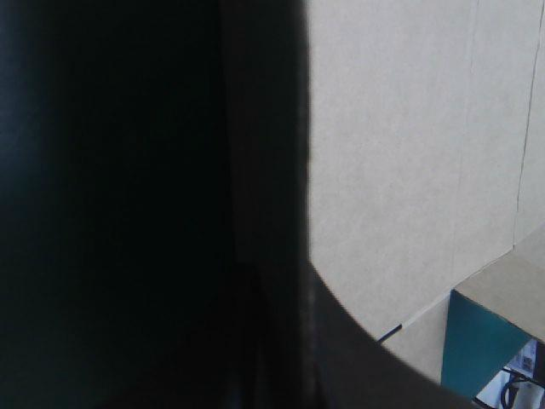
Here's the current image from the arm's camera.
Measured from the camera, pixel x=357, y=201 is 20.5cm away.
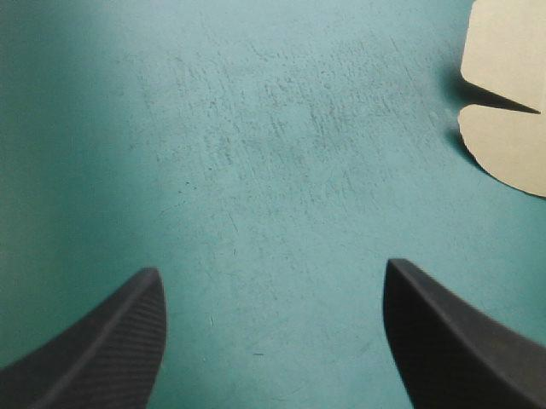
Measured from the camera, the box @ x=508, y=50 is 49.0cm away.
